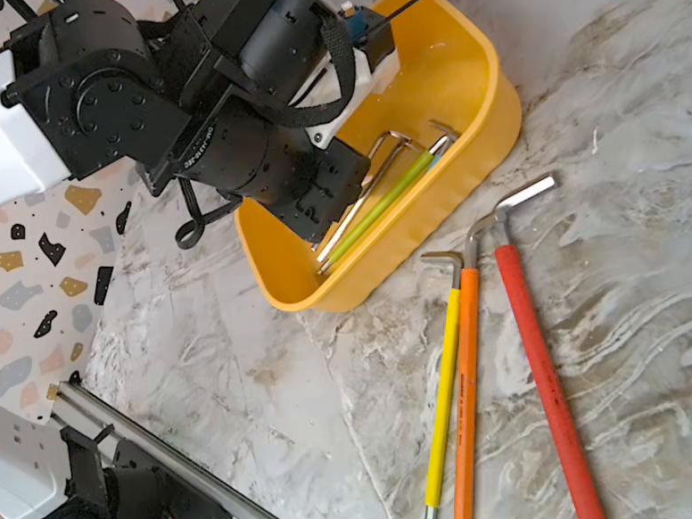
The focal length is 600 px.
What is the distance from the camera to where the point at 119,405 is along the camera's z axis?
2.374 ft

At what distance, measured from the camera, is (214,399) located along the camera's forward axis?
0.602 meters

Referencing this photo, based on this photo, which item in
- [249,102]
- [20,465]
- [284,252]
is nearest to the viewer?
[249,102]

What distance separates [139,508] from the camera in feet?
1.837

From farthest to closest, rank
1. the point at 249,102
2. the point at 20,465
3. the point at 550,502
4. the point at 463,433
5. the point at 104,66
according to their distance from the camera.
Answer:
1. the point at 20,465
2. the point at 463,433
3. the point at 550,502
4. the point at 249,102
5. the point at 104,66

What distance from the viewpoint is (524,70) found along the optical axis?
1.516ft

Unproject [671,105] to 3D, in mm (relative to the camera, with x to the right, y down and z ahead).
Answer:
(190, -87, 392)

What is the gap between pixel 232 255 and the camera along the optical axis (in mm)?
639

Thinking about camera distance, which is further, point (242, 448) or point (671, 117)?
point (242, 448)

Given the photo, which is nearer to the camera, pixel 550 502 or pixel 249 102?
pixel 249 102

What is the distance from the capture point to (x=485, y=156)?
17.09 inches

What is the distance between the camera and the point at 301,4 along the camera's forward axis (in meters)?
0.305

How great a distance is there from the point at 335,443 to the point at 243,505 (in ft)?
0.390

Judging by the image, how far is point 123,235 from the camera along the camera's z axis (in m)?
0.871

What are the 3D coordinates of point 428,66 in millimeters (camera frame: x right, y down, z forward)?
(65, -152, 516)

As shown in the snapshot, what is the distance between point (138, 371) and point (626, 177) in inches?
21.91

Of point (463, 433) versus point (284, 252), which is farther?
point (284, 252)

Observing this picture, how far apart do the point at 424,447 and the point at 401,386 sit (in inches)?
1.75

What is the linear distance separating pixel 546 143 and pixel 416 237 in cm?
10.7

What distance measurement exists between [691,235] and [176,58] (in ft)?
0.980

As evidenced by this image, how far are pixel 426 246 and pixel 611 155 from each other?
13.8cm

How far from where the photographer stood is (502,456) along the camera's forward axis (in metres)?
0.406

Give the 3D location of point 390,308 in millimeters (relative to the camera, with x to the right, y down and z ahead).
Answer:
(31, 35, 489)
